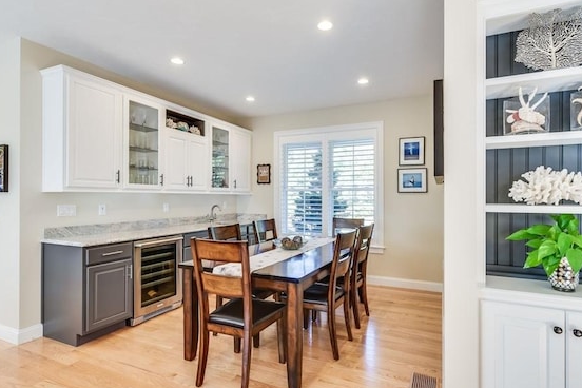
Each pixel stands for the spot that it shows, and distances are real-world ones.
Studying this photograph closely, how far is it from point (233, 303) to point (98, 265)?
4.60 ft

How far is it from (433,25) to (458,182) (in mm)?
1674

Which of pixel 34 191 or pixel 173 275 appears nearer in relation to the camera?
pixel 34 191

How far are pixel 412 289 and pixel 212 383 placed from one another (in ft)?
9.93

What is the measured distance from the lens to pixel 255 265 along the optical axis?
2408 mm

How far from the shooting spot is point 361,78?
3.70 meters

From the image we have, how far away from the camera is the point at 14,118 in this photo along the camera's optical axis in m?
3.01

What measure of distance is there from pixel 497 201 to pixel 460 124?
1.70 feet

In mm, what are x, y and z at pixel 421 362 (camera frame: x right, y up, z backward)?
(1000, -1289, -2388)

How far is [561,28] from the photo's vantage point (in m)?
1.43

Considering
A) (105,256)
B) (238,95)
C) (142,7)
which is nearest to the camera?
(142,7)

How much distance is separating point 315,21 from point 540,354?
98.7 inches

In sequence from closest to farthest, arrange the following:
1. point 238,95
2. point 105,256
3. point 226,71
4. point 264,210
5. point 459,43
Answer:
1. point 459,43
2. point 105,256
3. point 226,71
4. point 238,95
5. point 264,210

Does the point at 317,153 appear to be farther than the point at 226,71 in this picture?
Yes

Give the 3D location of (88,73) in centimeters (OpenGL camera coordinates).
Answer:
(-200, 119, -338)

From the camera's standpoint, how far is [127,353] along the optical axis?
2665mm

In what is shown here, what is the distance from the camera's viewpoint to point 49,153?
3.07 metres

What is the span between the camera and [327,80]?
12.4 feet

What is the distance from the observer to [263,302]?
7.72 feet

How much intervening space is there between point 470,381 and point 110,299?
2.93 metres

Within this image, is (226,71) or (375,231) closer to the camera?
(226,71)

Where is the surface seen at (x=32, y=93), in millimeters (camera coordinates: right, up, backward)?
(-2288, 889, -3048)

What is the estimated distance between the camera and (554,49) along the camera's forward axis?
1.43m
